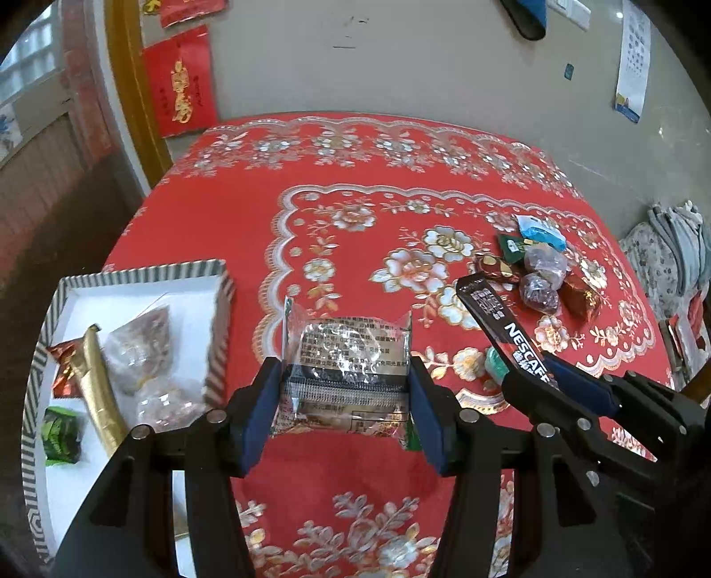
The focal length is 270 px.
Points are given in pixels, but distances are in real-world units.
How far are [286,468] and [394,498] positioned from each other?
75 mm

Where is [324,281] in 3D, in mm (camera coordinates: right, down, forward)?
(-16, -10, 243)

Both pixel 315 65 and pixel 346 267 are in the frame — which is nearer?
pixel 346 267

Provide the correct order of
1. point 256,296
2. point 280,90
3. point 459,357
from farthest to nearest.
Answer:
point 280,90 → point 256,296 → point 459,357

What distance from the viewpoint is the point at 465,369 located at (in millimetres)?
200

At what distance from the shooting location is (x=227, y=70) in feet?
1.34

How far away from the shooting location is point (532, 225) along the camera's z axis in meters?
0.28

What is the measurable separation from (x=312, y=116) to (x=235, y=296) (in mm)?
453

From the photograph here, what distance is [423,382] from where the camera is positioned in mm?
96

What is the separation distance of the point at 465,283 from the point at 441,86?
56.8 cm

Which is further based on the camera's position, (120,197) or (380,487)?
(120,197)

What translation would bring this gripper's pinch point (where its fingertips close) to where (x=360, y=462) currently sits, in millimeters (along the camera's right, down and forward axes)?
(13, 80, 28)

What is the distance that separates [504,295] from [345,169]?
26.3 centimetres

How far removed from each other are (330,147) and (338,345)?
0.38m

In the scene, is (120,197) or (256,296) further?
(120,197)

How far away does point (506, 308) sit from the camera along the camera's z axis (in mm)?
133

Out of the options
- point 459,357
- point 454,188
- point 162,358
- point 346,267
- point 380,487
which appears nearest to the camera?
point 380,487

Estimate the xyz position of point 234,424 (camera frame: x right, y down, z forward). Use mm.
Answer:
(-33, 41, 73)

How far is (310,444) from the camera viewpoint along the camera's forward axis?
0.17 metres

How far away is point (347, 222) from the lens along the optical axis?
0.29 m

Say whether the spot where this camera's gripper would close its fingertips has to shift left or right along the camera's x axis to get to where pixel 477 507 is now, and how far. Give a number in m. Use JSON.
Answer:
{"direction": "right", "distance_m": 0.030}

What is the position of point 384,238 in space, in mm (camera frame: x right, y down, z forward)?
(44, -56, 279)

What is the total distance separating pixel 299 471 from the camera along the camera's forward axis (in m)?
0.15

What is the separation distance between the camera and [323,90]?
47.5cm

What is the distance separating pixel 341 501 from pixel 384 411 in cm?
10.0

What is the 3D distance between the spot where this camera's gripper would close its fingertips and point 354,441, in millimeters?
77

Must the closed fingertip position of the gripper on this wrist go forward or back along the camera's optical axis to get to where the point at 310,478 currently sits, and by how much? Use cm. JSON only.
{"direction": "forward", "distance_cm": 2.0}
